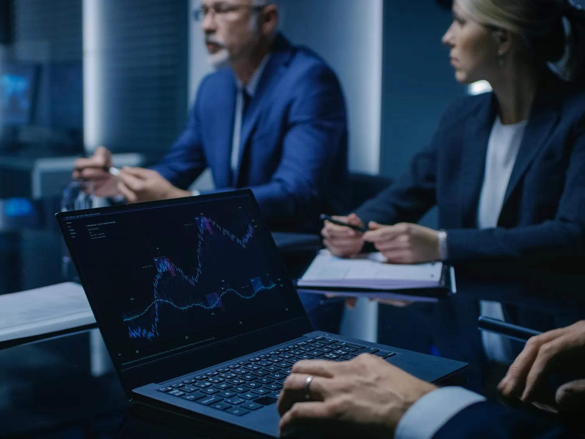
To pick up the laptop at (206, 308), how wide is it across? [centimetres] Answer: 26
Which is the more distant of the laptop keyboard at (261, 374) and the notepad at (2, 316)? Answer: notepad
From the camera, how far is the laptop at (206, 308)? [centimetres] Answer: 131
